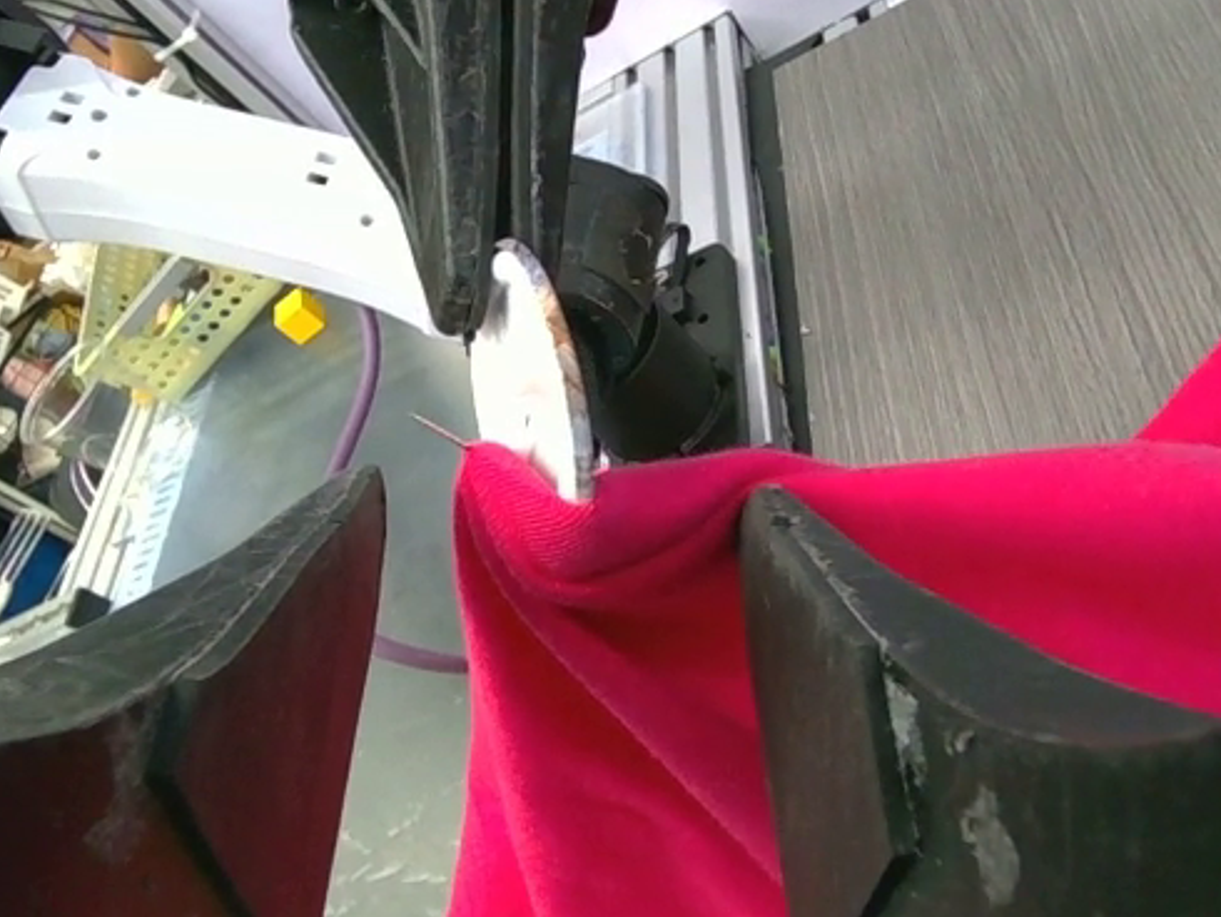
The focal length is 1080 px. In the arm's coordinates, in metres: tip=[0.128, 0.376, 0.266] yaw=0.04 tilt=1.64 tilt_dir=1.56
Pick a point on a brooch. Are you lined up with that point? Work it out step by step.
Brooch: pixel (539, 380)
Spot straight below the gripper: (554, 504)
Gap right in the picture ≈ 0.012 m
Gap up in the picture ≈ 0.001 m
Picture right, in the arm's axes = (cos(yaw), sin(yaw)) = (cos(0.04), sin(0.04)) = (0.999, 0.040)
Picture up, in the arm's axes = (-sin(yaw), cos(yaw)) = (-0.040, 0.999)
Move = gap right × picture right + gap up × picture up = 0.012 × (0.999, 0.040) + 0.001 × (-0.040, 0.999) = (0.012, 0.001) m
Target = tip + move = (0.128, 0.376) + (0.012, 0.001) = (0.140, 0.377) m
Distance to move = √(0.012² + 0.001²) = 0.012 m
Lined up (within 0.02 m)? 0.012 < 0.02, so yes
